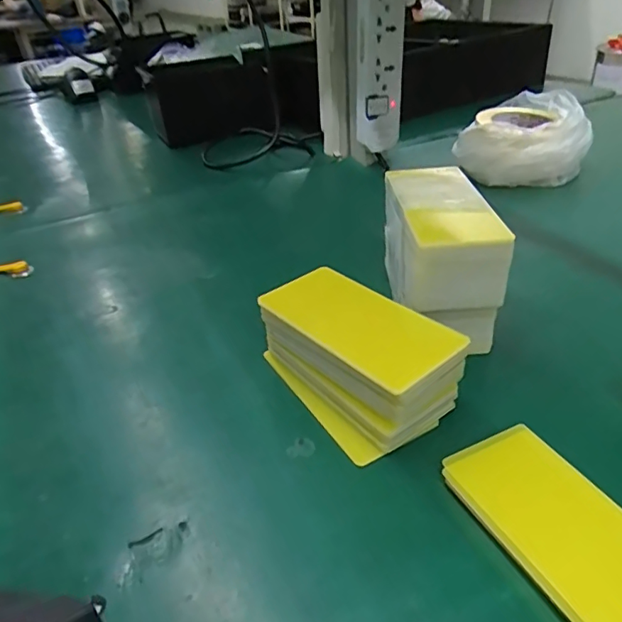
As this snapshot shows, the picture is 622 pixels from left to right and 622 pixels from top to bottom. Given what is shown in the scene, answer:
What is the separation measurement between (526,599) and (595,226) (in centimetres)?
45.6

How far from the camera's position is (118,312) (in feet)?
1.628

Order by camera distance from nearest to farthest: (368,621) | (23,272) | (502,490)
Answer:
(368,621) → (502,490) → (23,272)

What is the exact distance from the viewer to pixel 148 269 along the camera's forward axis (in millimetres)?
551

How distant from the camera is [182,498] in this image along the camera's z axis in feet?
1.053

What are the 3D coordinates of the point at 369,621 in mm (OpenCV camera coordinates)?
(29, 152, 254)

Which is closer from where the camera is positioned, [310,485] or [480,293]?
[310,485]

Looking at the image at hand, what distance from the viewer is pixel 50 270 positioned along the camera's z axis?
58.1 cm

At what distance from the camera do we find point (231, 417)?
1.241ft

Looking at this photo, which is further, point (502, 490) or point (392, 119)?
point (392, 119)

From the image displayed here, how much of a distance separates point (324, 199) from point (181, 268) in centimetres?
23.9

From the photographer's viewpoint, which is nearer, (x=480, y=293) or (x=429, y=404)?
(x=429, y=404)

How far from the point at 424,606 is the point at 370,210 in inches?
21.53

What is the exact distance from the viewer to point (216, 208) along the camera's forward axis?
0.696m

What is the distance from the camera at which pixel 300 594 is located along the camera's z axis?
0.874 feet

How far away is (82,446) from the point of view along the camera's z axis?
1.197 ft

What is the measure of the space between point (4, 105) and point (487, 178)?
1.200 meters

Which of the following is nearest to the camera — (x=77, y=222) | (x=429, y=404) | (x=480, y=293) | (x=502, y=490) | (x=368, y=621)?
(x=368, y=621)

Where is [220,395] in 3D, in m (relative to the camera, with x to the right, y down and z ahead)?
(-0.069, 0.064, 0.395)

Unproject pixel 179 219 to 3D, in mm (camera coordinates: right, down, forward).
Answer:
(-168, -117, 664)

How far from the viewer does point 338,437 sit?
0.353m

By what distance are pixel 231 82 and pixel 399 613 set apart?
2.831 feet

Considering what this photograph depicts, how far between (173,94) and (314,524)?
713 mm
